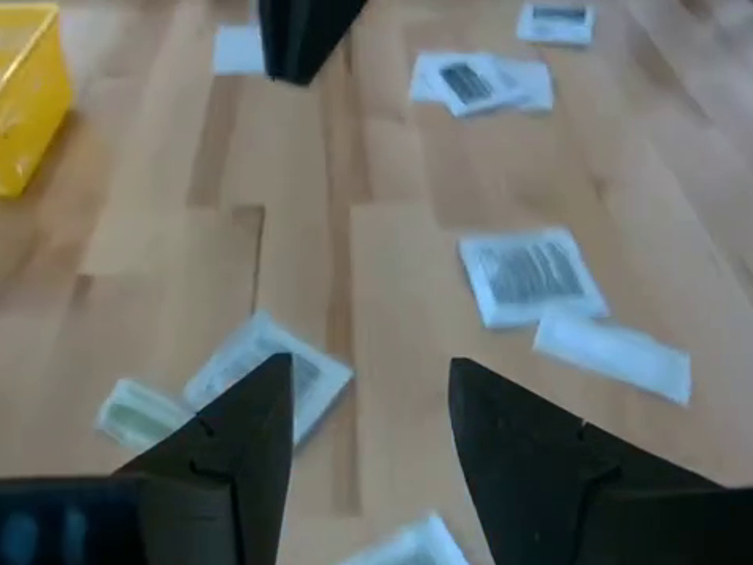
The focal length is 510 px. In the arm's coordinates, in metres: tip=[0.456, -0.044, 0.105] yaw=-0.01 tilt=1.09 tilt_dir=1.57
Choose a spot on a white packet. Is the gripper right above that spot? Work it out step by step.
White packet: pixel (250, 351)
Spot straight below the gripper: (363, 518)
Error right in the picture: about -0.046 m
Error up in the picture: about 0.066 m
Picture right, in the arm's axes = (cos(yaw), sin(yaw)) = (cos(-0.01), sin(-0.01)) = (1.000, -0.010)
Picture up, in the arm's axes = (-sin(yaw), cos(yaw)) = (0.010, 1.000)
Move = error right * picture right + error up * picture up = -0.046 * (1.000, -0.010) + 0.066 * (0.010, 1.000) = (-0.045, 0.066) m
New position = tip + move = (0.456, -0.044) + (-0.045, 0.066) = (0.411, 0.022) m
Length of the move = sqrt((-0.045)^2 + 0.066^2) = 0.080 m
Lined up (within 0.02 m)? 0.080 >= 0.02, so no
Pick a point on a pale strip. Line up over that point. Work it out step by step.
Pale strip: pixel (141, 414)
Spot straight below the gripper: (363, 518)
Error right in the picture: about -0.086 m
Error up in the picture: about 0.038 m
Picture right, in the arm's axes = (cos(yaw), sin(yaw)) = (cos(-0.01), sin(-0.01)) = (1.000, -0.010)
Picture up, in the arm's axes = (-sin(yaw), cos(yaw)) = (0.010, 1.000)
Move = error right * picture right + error up * picture up = -0.086 * (1.000, -0.010) + 0.038 * (0.010, 1.000) = (-0.086, 0.039) m
New position = tip + move = (0.456, -0.044) + (-0.086, 0.039) = (0.370, -0.005) m
Length of the move = sqrt((-0.086)^2 + 0.039^2) = 0.094 m
Lined up before the move (within 0.02 m)? 0.094 >= 0.02, so no
